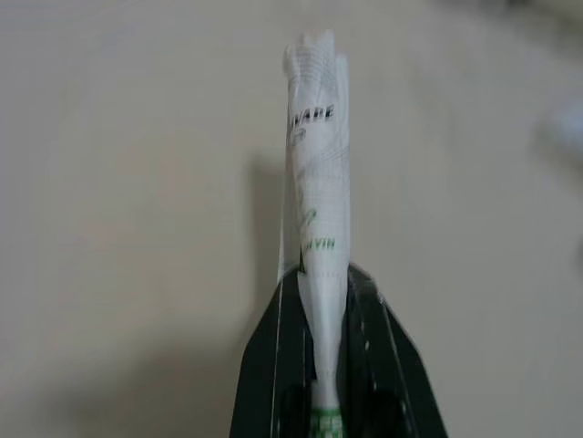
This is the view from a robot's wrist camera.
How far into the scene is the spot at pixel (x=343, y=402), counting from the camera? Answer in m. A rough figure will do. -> 0.07 m
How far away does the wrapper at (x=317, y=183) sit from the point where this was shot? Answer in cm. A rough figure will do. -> 10 cm
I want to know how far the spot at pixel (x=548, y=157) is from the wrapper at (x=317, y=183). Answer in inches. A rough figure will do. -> 9 in
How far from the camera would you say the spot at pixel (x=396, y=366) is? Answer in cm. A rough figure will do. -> 7 cm
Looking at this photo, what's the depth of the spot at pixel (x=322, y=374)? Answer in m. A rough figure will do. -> 0.07 m
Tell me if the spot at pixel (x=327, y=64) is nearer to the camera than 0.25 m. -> Yes
